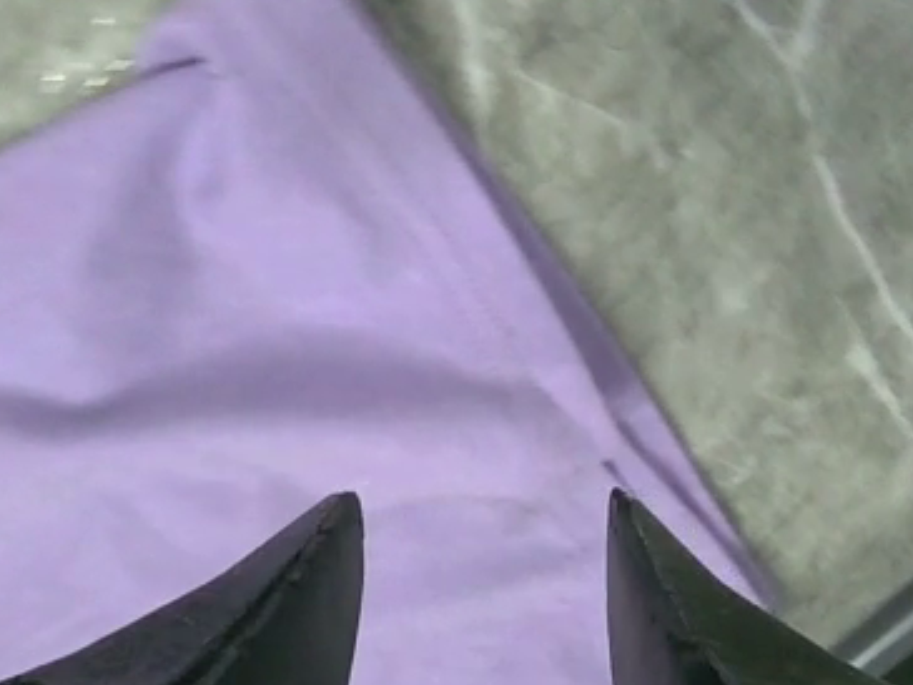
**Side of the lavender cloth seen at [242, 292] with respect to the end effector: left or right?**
left

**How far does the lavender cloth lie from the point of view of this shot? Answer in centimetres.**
about 23.3cm

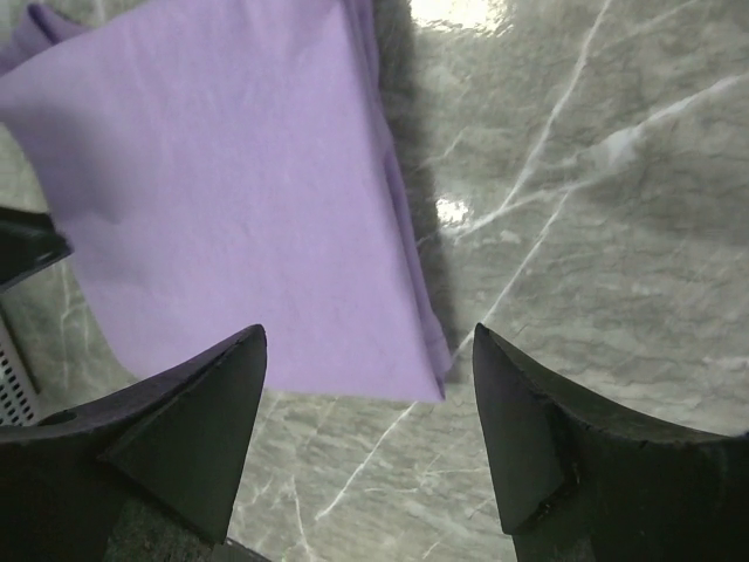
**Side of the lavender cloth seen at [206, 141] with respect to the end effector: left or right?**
left

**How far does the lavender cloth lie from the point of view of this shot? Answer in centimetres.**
about 21.9cm

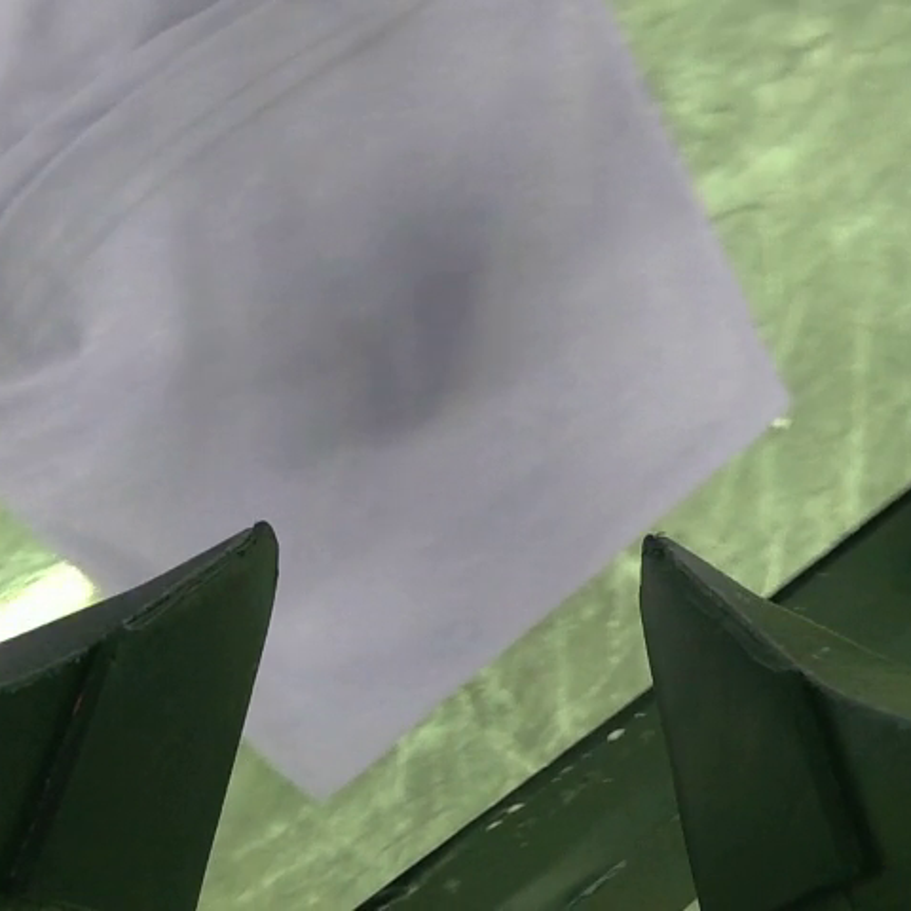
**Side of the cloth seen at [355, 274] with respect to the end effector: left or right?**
left

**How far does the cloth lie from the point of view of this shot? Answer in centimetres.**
about 23.3cm

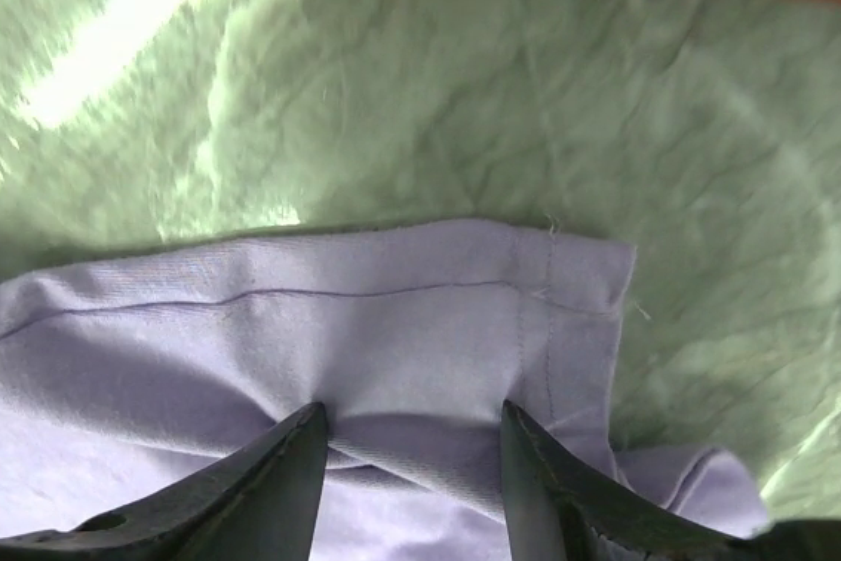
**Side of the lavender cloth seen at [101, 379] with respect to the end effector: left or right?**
left

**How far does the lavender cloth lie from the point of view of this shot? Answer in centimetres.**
about 14.1cm

